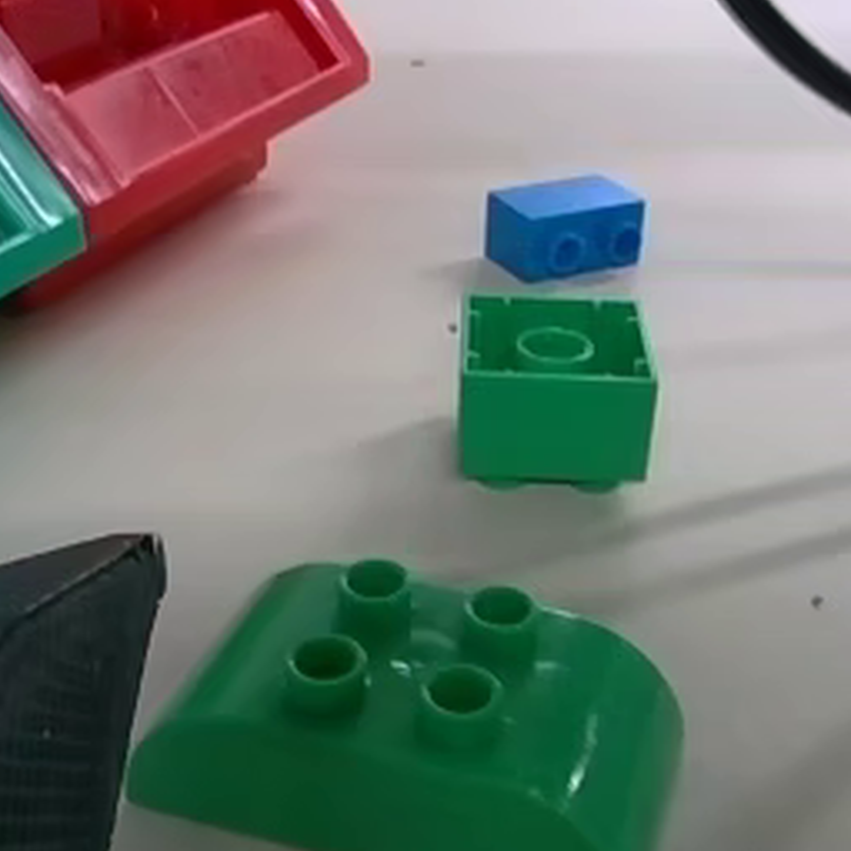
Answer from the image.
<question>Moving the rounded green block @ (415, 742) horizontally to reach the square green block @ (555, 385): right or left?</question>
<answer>Right.</answer>
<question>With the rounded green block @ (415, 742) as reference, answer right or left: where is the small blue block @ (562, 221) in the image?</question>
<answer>Right.</answer>
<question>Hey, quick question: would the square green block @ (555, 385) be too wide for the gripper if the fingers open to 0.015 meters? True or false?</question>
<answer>True.</answer>
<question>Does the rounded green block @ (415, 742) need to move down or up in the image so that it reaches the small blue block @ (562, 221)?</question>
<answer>Up.</answer>
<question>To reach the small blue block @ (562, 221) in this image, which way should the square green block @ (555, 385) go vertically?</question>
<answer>Up.</answer>
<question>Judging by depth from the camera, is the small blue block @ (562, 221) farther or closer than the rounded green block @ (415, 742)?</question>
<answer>Farther.</answer>
